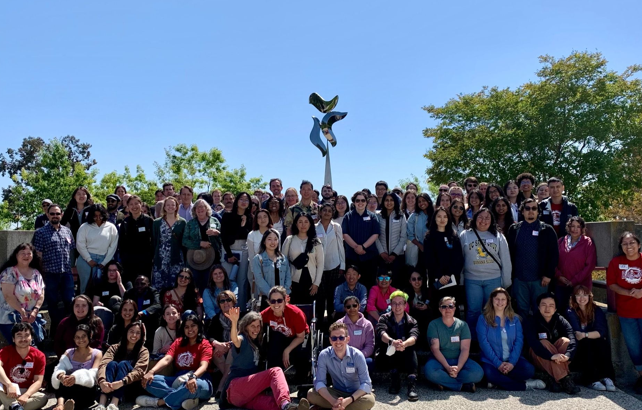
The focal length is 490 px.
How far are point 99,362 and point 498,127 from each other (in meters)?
18.7

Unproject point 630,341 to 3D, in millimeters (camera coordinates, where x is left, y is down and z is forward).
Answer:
(-3778, 1673, 5905)

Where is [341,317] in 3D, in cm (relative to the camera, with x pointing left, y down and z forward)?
(-27, 147, 634)

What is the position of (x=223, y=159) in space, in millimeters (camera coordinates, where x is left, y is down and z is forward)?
(6761, -3155, 33661)

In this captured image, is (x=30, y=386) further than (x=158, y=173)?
No

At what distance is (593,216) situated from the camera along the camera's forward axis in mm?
19180

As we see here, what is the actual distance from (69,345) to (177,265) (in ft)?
5.56

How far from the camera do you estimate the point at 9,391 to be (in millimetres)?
5029

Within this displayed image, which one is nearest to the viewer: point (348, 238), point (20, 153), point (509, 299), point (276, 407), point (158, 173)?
point (276, 407)

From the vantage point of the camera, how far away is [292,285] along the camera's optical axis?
6749mm

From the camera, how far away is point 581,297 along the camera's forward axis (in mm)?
6005

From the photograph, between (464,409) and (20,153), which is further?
(20,153)

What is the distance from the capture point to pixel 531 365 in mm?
5711

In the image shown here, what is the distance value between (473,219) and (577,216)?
4.79ft

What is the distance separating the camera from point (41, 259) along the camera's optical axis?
6.27 m

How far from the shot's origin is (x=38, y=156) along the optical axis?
34.4 meters

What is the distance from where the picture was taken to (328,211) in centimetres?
686

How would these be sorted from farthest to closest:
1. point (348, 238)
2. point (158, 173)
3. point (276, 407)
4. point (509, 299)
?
point (158, 173), point (348, 238), point (509, 299), point (276, 407)

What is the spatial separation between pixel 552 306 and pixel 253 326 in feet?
11.7

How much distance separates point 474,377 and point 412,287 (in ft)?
4.77

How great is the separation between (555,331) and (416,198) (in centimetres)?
263

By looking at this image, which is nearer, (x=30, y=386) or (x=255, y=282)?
(x=30, y=386)

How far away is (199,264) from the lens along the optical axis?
6.81m
